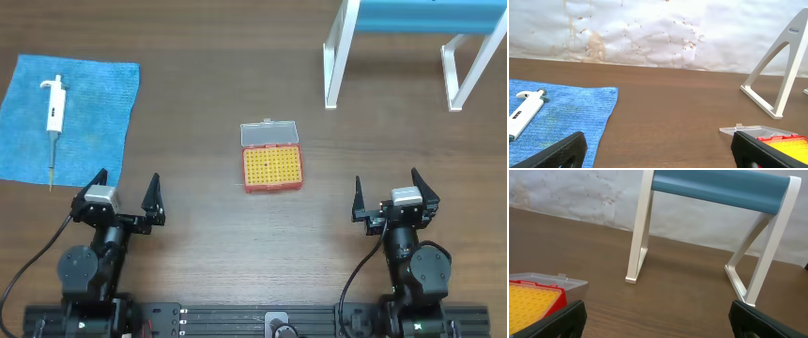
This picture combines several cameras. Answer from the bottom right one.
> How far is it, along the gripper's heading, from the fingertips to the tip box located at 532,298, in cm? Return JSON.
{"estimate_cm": 8.5}
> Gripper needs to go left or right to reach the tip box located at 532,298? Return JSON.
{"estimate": "left"}
